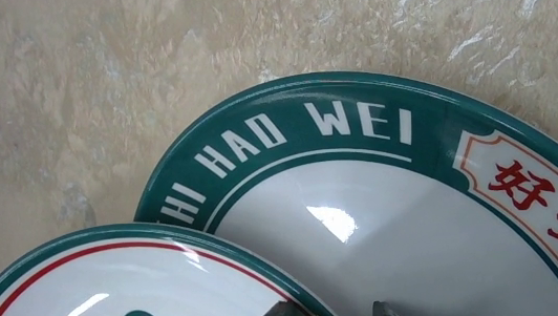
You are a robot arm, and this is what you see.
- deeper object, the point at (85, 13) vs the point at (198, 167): The point at (85, 13).
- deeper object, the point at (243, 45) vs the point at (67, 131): The point at (67, 131).
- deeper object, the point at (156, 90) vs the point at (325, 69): The point at (156, 90).
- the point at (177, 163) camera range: 16.3 centimetres.
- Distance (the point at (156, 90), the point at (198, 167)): 5.0 centimetres.
